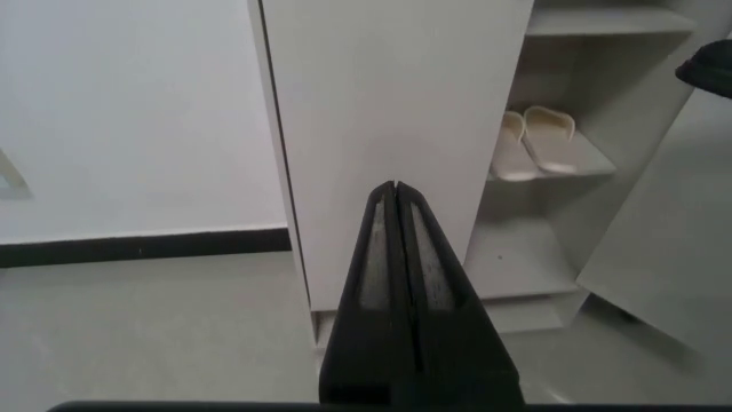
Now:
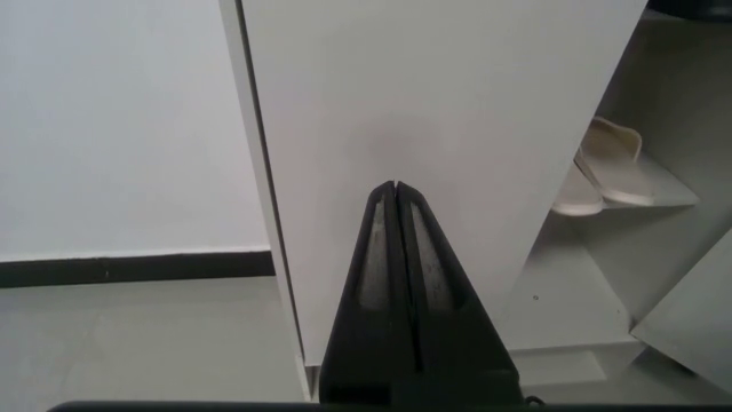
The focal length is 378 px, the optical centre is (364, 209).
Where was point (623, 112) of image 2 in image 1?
[567, 103]
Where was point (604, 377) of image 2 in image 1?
[560, 324]
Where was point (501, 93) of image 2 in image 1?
[443, 88]
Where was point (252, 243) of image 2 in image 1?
[268, 221]
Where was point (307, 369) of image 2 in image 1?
[312, 316]
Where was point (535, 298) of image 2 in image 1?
[500, 257]
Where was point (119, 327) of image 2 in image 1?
[153, 295]
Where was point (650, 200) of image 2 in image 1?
[575, 169]
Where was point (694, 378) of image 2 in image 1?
[636, 323]
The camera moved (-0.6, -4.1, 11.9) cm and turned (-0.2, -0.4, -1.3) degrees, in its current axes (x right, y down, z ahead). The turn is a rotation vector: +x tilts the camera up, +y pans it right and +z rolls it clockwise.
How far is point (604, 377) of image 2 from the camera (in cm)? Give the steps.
Same point in image 1: (560, 324)
Lens distortion: small
With the camera's turn undone = (560, 324) rotated by (0.2, 0.4, 1.3) degrees = (560, 327)
Parallax in y = 327 - 377 = -50 px
Pixels from centre = 327 - 209 = 118 px
Depth = (focal length * move down - pixels from centre * move ahead) / parallax = (378 * (-4.1) - 118 * 11.9) / (-50) = (-1549.8 - 1404.2) / (-50) = -2954 / (-50) = 59.1 cm
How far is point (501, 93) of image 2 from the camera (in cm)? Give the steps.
Same point in image 1: (443, 88)
Lens distortion: small
With the camera's turn undone = (443, 88) rotated by (0.2, 0.4, 1.3) degrees = (449, 88)
Parallax in x = 449 - 501 = -52 px
Pixels from centre = 449 - 364 = 85 px
Depth = (focal length * move right - pixels from centre * move ahead) / parallax = (378 * (-0.6) - 85 * 11.9) / (-52) = (-226.8 - 1011.5) / (-52) = -1238.3 / (-52) = 23.8 cm
